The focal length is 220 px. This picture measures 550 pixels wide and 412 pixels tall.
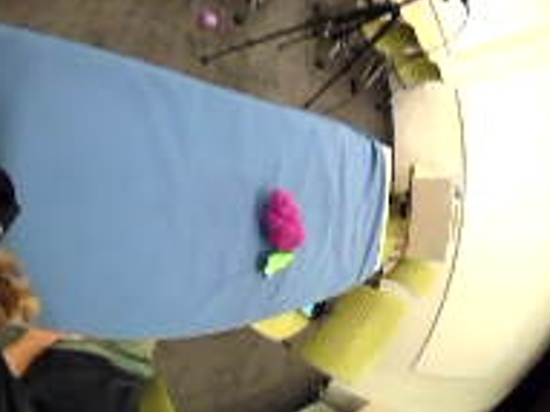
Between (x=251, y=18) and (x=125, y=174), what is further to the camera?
(x=251, y=18)

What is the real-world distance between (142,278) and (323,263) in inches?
16.87

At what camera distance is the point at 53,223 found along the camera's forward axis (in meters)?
0.188

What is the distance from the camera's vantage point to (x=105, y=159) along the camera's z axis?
0.220m

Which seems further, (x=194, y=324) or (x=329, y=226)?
(x=329, y=226)

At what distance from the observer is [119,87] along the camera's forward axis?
21.1cm

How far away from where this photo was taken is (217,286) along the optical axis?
1.212 feet

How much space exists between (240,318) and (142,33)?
1.277 meters

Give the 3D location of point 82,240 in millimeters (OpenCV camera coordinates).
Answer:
(-243, 63, 218)

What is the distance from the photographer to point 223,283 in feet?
1.234

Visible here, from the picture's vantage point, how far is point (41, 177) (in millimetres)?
167

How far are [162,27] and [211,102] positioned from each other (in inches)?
40.48

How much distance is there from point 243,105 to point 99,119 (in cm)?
23.8

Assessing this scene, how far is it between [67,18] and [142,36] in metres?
0.424

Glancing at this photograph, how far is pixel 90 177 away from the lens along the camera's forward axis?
0.212 meters

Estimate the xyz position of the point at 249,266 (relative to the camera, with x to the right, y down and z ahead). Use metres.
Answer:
(-0.044, 0.113, 0.408)

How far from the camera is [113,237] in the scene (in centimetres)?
24.6

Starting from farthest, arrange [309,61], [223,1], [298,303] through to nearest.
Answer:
[309,61]
[223,1]
[298,303]

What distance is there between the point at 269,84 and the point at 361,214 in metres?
1.077

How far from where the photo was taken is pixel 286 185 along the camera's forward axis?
0.446 metres

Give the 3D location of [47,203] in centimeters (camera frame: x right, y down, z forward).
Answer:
(-27.5, 1.8, 17.8)

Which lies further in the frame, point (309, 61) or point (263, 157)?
point (309, 61)

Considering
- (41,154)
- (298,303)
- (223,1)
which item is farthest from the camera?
(223,1)
